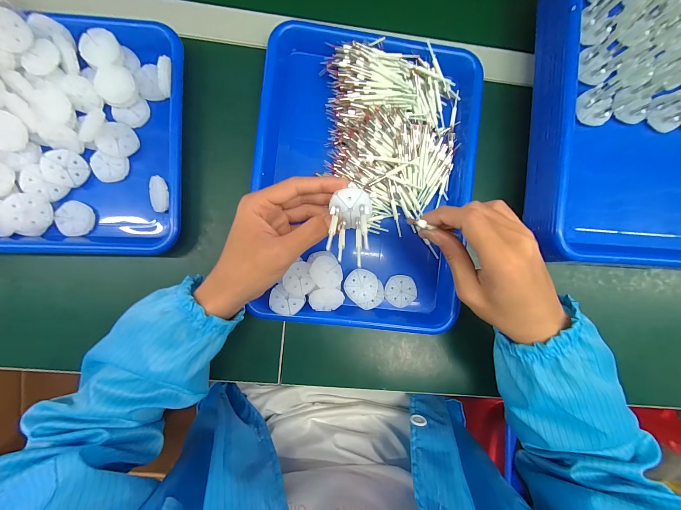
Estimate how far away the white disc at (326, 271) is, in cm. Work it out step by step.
Endpoints: (326, 254), (326, 288)
True size ≈ 3.7 cm
Size in pixels = 288 − 254 = 34 px
Focal length ≈ 290 px
Depth = focal length × true size ÷ size in pixels = 290 × 3.7 ÷ 34 = 31.6 cm
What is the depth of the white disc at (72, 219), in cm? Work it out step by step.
Endpoints: (54, 218), (96, 218)
True size ≈ 4.6 cm
Size in pixels = 96 − 54 = 42 px
Depth = focal length × true size ÷ size in pixels = 290 × 4.6 ÷ 42 = 31.8 cm
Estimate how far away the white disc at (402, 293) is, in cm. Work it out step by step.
Endpoints: (400, 274), (400, 308)
True size ≈ 4.0 cm
Size in pixels = 308 − 274 = 34 px
Depth = focal length × true size ÷ size in pixels = 290 × 4.0 ÷ 34 = 34.1 cm
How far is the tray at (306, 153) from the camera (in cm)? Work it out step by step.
Endpoints: (374, 33), (343, 326)
True size ≈ 33.6 cm
Size in pixels = √((374 − 343)² + (326 − 33)²) = 295 px
Depth = focal length × true size ÷ size in pixels = 290 × 33.6 ÷ 295 = 33.0 cm
